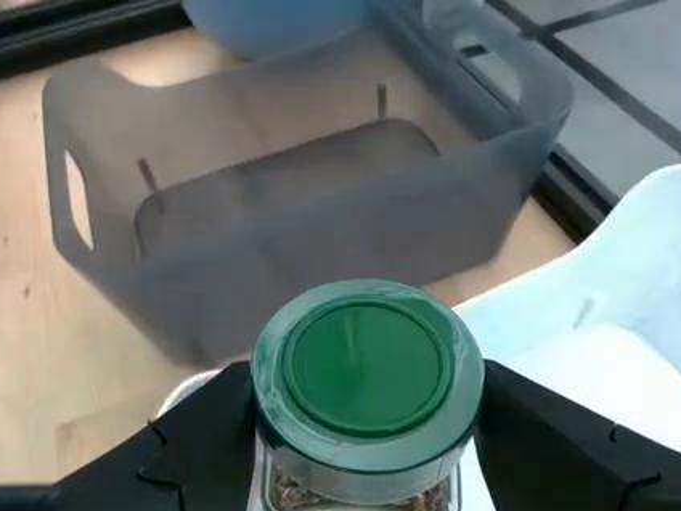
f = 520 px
Pushing the green lid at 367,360 to the grey bin at 334,163 moves it, in depth from the camera, farther
Sliding the green lid over to the grey bin at 334,163 would move it in the image in this vertical direction: up.
